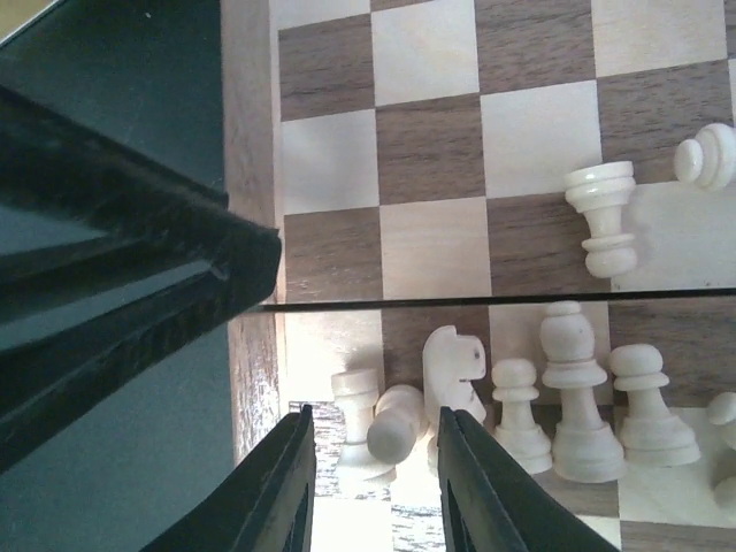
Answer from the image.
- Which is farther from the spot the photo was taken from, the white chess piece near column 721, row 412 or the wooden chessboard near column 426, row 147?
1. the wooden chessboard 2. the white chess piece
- 1
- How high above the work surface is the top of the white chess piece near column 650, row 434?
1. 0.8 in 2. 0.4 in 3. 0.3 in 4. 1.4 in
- 4
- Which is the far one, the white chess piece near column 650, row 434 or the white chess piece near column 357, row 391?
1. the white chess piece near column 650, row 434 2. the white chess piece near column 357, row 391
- 2
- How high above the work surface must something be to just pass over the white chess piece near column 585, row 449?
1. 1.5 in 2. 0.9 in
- 1
